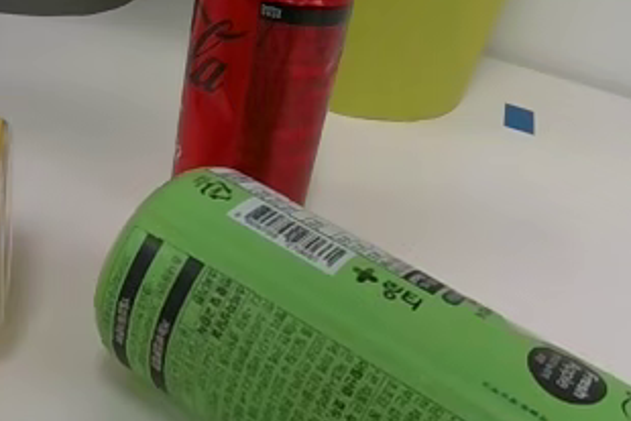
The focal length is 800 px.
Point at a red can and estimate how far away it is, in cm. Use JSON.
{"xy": [265, 35], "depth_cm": 25.5}
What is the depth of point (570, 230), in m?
0.385
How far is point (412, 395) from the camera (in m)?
0.179
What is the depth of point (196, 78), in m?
0.273
